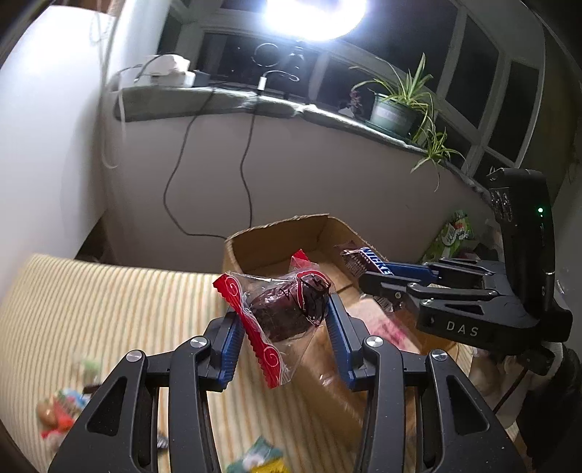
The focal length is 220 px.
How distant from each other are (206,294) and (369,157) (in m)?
0.510

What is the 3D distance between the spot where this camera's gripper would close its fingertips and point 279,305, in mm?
23

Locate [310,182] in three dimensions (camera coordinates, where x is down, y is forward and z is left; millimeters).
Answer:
(-152, 550, -58)

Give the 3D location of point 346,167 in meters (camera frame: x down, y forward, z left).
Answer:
(-0.192, 0.540, -0.152)

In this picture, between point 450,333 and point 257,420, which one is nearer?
point 450,333

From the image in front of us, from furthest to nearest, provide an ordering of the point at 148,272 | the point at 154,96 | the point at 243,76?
the point at 243,76, the point at 154,96, the point at 148,272

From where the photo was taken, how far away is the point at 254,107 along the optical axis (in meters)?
0.402

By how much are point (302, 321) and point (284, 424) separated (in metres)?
0.127

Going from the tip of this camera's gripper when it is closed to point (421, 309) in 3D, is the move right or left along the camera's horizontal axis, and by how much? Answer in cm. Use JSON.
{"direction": "right", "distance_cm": 7.5}

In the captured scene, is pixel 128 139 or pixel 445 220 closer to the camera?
pixel 128 139

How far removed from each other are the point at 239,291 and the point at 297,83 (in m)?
0.582

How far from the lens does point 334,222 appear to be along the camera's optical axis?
12.39 inches

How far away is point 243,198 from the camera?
0.541m

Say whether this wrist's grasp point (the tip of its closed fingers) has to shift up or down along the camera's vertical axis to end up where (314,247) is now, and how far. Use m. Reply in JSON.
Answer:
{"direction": "up", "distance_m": 0.027}

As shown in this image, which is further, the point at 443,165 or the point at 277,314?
the point at 443,165

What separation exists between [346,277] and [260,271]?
4.79 inches

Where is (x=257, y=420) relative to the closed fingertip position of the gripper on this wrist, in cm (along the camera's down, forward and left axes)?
(11.9, 1.6, 2.5)

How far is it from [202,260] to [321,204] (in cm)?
38.3

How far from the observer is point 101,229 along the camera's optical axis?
1.597 ft

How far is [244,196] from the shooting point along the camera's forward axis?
536 millimetres

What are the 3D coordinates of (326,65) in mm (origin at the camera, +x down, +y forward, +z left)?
(-960, 925, -214)

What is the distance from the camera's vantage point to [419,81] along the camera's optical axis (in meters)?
0.442

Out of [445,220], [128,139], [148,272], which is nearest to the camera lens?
[148,272]

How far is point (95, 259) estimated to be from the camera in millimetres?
461

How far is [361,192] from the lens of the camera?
1.957 feet

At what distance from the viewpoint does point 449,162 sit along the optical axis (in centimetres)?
61.8

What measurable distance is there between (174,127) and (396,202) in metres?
0.651
